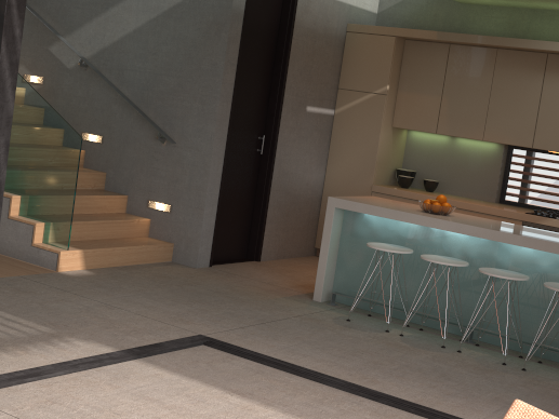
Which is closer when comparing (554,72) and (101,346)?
(101,346)

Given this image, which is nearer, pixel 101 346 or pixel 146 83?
pixel 101 346

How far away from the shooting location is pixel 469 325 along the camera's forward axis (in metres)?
7.01

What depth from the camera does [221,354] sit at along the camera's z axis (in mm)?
6146

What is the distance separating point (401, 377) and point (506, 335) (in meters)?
1.12

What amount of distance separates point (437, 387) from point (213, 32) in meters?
4.15

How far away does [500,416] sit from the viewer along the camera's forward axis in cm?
559

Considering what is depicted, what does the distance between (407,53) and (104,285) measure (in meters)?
4.37

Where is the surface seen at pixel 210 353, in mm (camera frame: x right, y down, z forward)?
(-441, 920, 6135)

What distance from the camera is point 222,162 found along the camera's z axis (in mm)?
8879

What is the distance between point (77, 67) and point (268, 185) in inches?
89.6

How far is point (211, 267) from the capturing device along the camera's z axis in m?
9.02

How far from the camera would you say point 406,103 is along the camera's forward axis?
10.1 meters

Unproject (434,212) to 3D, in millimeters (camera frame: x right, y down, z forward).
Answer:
(1267, 21, 7800)

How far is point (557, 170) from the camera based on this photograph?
979cm

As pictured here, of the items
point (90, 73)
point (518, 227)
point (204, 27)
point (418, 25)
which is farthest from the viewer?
point (418, 25)

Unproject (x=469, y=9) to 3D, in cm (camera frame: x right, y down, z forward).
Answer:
(204, -215, 1013)

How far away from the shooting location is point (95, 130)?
954cm

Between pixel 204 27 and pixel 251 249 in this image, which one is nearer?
pixel 204 27

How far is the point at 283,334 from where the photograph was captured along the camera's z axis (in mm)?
6829

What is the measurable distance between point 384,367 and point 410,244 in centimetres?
173

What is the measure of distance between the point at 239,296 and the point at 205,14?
2.67 metres

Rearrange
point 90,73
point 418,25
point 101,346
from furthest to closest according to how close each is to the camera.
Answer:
point 418,25, point 90,73, point 101,346
